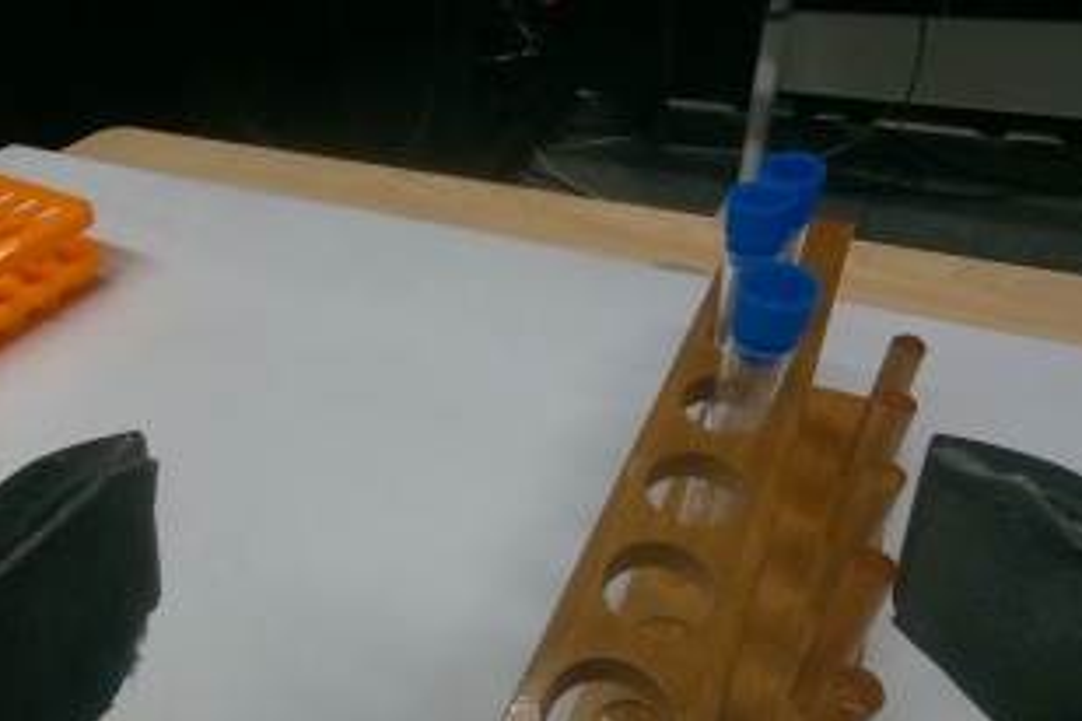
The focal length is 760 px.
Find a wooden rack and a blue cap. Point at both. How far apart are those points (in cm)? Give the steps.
Wooden rack: pixel (698, 698), depth ≈ 13.5 cm
Blue cap: pixel (775, 302), depth ≈ 15.6 cm
Gap in the image plane ≈ 7.7 cm
Depth gap = 15.6 − 13.5 = 2.1 cm
Distance = √(gap in the image plane² + depth gap²) = √(7.7² + 2.1²) = 8.0 cm
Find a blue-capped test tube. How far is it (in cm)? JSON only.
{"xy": [796, 169], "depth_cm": 20.1}
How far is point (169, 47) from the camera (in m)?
1.488
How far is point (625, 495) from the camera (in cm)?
17.2
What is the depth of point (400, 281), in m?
0.409
